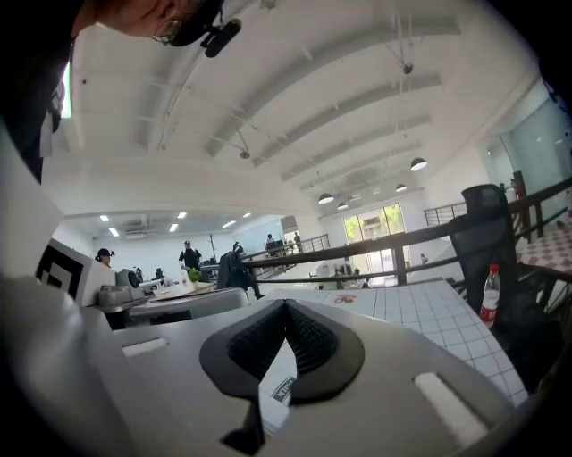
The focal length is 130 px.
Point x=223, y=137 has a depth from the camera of 2.34 m.
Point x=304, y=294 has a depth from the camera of 0.91 m.
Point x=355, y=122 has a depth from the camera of 2.71 m.
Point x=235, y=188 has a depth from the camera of 3.38 m.
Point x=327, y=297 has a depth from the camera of 0.78 m.
